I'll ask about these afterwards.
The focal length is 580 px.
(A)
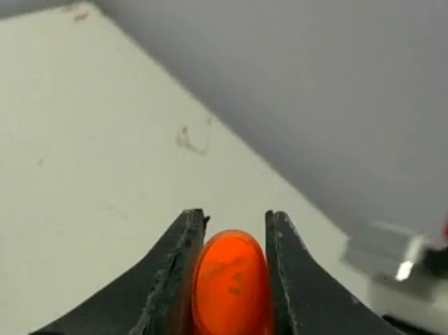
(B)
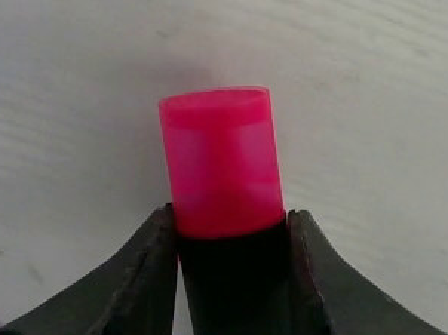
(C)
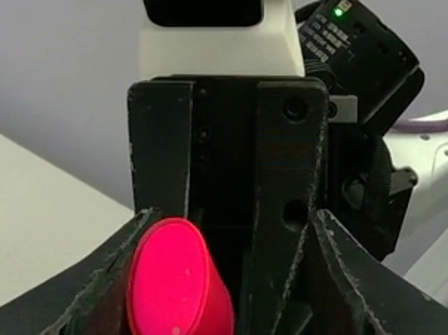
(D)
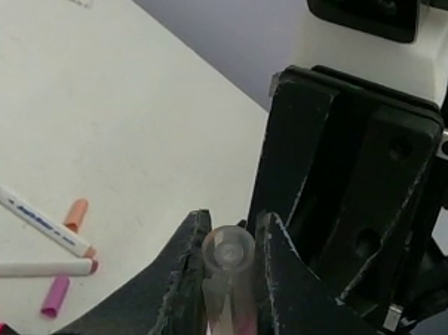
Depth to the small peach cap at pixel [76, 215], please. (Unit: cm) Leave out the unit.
51.4
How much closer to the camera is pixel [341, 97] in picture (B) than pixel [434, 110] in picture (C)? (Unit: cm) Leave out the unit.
57.6
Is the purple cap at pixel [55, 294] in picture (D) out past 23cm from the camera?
Yes.
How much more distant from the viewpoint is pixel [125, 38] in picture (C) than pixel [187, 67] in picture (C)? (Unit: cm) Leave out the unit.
57.5
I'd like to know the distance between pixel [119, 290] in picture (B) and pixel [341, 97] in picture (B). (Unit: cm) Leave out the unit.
10.0
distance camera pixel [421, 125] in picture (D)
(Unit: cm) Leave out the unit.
18.2
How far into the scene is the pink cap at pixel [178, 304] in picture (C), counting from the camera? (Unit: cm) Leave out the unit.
11.0
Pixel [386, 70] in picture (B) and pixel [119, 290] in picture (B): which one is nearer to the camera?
pixel [119, 290] in picture (B)
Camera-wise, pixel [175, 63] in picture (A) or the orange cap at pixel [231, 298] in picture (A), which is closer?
orange cap at pixel [231, 298] in picture (A)
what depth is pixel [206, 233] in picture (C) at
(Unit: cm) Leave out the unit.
20.0
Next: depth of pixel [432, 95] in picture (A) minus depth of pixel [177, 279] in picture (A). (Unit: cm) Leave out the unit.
63.5
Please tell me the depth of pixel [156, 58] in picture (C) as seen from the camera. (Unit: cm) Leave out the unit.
21.0
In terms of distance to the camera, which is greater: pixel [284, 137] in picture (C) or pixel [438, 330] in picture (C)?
pixel [284, 137] in picture (C)
